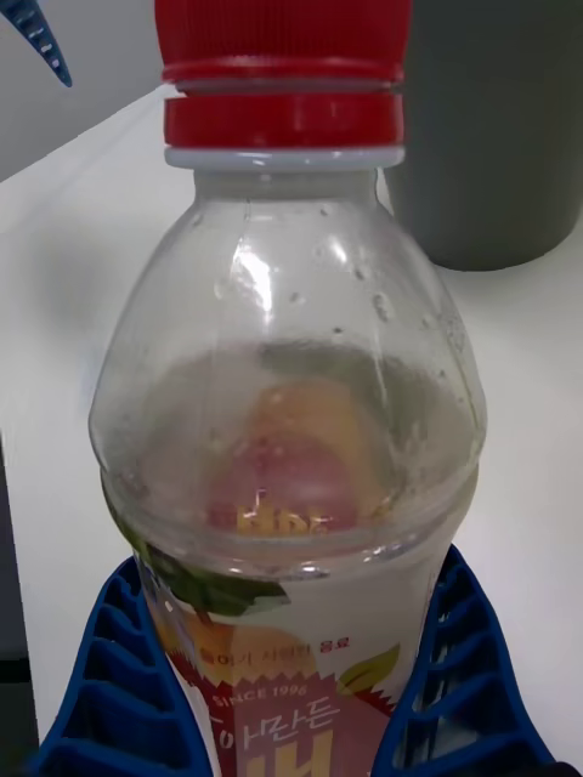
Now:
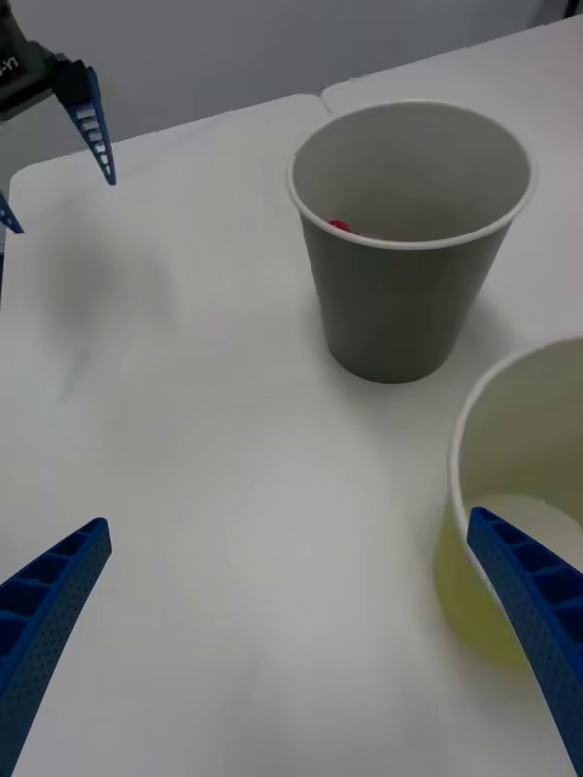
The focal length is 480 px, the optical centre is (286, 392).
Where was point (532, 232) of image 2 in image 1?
out of view
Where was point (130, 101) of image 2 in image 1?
[80, 98]
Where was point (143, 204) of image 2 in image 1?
[123, 185]
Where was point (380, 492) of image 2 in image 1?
[566, 408]
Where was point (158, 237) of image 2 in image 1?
[150, 210]
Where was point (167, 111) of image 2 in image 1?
[122, 99]
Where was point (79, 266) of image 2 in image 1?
[67, 270]
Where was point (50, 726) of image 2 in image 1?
out of view
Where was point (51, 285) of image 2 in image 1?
[40, 301]
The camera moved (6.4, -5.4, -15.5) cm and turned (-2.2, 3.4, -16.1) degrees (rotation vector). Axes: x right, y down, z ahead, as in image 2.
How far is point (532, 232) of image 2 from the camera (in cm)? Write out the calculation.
Match in image 1: out of view, so can't triangulate
Depth: about 64.2 cm
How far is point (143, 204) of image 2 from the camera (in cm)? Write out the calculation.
Match in image 1: (123, 185)
Lens distortion: small
Without the rotation = (123, 185) rotated by (2.2, -3.4, 16.1) degrees = (157, 116)
Disparity in y = 116 - 204 = -88 px
Pixels from centre = 116 - 392 = -276 px
Depth = (focal length * move down - pixels from centre * move ahead) / disparity = (480 * (-5.4) - (-276) * (-15.5)) / (-88) = (-2592 - 4278) / (-88) = -6870 / (-88) = 78.1 cm
